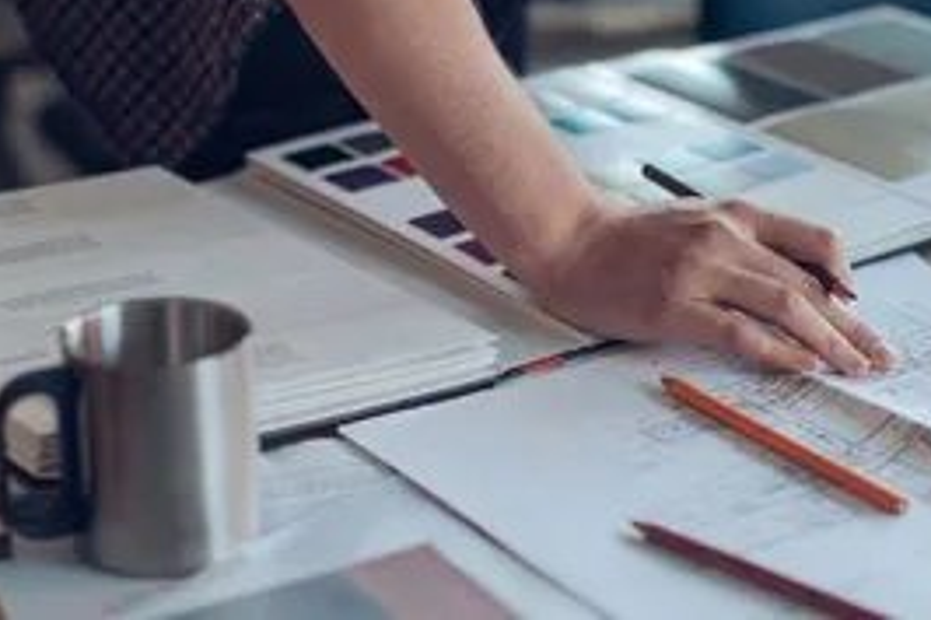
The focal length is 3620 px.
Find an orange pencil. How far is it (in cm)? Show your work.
Pixel: (785, 446)
Edges: (663, 380), (904, 509)
Span in the image = √((904 - 663)² + (509 - 380)²) = 273 px
True span ≈ 9.5 cm
Distance from the camera = focal length × true span / span in the image = 3620 × 9.5 / 273 = 126.0 cm
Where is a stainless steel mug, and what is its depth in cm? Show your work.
Pixel: (145, 439)
Edges: (117, 572), (173, 299)
Span in the image = √((173 - 117)² + (572 - 299)²) = 279 px
True span ≈ 9.3 cm
Distance from the camera = focal length × true span / span in the image = 3620 × 9.3 / 279 = 120.7 cm
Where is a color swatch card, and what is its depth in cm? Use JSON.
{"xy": [617, 166], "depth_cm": 153.1}
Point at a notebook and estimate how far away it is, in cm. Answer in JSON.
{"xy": [85, 260], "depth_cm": 141.0}
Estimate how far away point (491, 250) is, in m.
1.391
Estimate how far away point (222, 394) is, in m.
1.204
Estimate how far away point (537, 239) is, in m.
1.377
